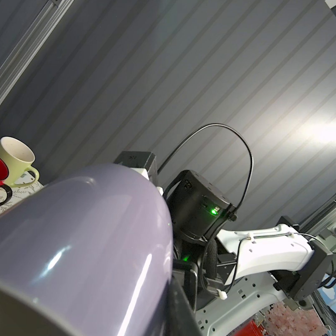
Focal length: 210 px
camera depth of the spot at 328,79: 26.8 in.
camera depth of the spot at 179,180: 9.4 in.
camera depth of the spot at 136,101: 25.6 in.
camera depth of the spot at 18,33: 21.4 in.
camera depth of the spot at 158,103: 25.8 in.
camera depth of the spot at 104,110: 25.5 in.
